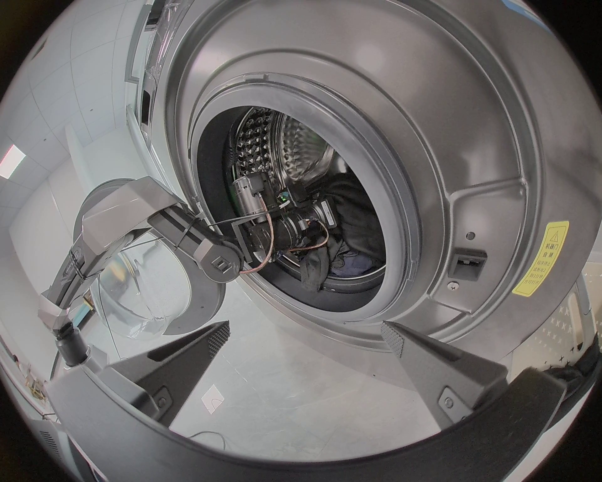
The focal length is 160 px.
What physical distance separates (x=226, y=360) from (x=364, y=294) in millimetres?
638

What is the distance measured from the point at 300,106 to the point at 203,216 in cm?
30.1

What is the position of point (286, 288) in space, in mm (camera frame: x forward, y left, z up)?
(309, 28, -94)

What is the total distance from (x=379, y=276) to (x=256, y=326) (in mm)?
598

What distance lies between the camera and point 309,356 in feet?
1.529

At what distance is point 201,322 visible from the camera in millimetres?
388

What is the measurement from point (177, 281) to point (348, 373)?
519 mm

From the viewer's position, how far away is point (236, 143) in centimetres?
21.8

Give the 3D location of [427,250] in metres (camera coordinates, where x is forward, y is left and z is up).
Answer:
(0.086, -0.080, -0.006)

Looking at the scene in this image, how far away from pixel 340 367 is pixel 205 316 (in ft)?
1.370

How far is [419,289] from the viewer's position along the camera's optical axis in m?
0.106

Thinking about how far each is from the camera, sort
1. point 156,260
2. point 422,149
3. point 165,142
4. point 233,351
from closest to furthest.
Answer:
point 422,149
point 165,142
point 156,260
point 233,351

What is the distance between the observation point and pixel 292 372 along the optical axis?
1.424 feet

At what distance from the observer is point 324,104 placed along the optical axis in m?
0.069

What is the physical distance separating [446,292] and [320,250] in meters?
0.212

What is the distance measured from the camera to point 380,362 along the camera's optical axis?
0.762ft

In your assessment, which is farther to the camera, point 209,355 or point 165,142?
point 165,142

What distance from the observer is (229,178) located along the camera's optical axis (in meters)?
0.272

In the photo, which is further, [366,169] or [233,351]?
[233,351]

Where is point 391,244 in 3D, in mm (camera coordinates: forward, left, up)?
(98, -59, -3)

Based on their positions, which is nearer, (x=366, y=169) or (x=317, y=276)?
(x=366, y=169)

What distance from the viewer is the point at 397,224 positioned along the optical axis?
0.087m

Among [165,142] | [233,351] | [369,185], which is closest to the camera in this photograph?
[369,185]
